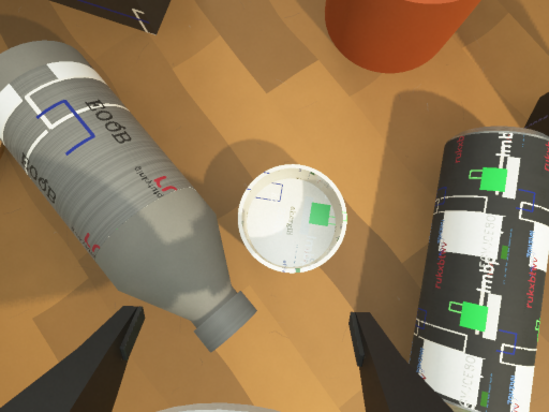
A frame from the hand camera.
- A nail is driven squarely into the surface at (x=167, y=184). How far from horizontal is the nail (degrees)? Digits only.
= 39
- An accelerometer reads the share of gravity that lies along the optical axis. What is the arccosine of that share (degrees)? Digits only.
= 8
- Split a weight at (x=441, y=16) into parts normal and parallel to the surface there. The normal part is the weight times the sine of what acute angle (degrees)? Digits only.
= 1
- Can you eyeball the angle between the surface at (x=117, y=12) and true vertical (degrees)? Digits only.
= 0
